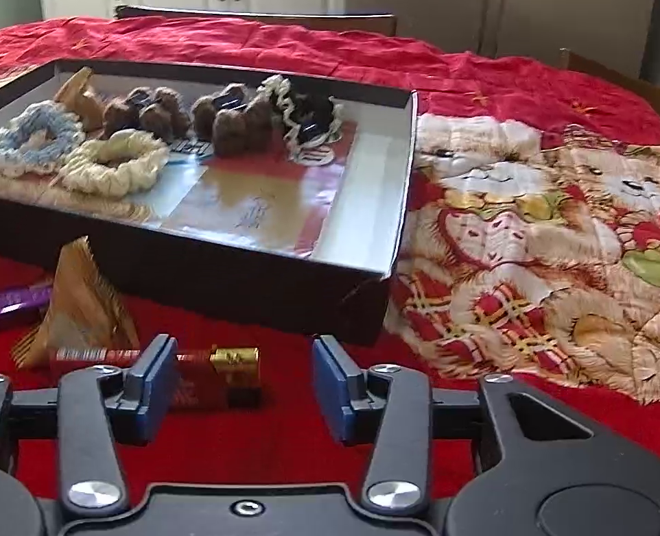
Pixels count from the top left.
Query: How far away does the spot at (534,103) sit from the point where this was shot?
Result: approximately 46.0 cm
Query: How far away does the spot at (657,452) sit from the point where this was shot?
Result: approximately 17.8 cm
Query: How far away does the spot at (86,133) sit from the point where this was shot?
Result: approximately 34.4 cm
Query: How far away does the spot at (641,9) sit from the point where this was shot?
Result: approximately 113.1 cm
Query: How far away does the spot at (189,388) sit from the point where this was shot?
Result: approximately 17.8 cm
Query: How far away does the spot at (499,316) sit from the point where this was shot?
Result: approximately 23.6 cm
